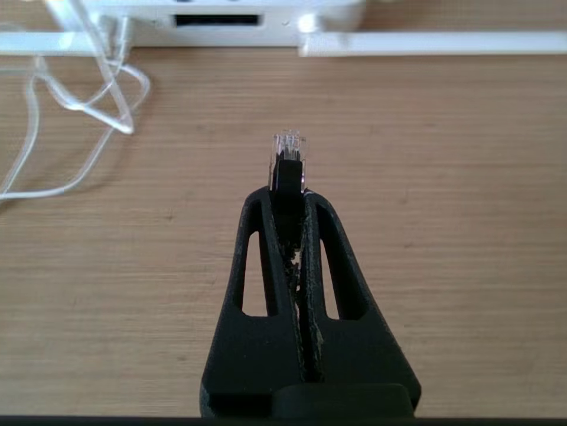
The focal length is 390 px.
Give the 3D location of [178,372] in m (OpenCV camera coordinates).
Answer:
(-0.054, 0.081, 0.190)

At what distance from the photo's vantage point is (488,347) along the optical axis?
0.654 feet

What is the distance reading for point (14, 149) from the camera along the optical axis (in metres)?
0.23

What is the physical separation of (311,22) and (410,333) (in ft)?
0.61

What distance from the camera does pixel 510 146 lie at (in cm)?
24.6

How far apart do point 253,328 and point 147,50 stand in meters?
0.25

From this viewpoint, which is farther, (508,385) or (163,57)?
(163,57)

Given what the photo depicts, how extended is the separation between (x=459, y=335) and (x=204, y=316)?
13.2 centimetres

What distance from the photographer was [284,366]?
72 millimetres

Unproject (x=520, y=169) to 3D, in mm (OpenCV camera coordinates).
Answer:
(140, -26, 240)

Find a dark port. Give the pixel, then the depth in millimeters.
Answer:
(218, 19), 242 millimeters

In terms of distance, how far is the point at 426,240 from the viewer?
0.723 ft

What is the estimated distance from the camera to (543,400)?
0.625ft

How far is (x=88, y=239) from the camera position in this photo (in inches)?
8.44

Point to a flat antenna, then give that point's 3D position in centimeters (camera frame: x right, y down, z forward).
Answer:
(436, 41), at (9.9, -11.2, 25.8)

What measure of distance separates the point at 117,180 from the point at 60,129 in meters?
0.06

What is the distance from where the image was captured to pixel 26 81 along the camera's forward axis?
0.828ft
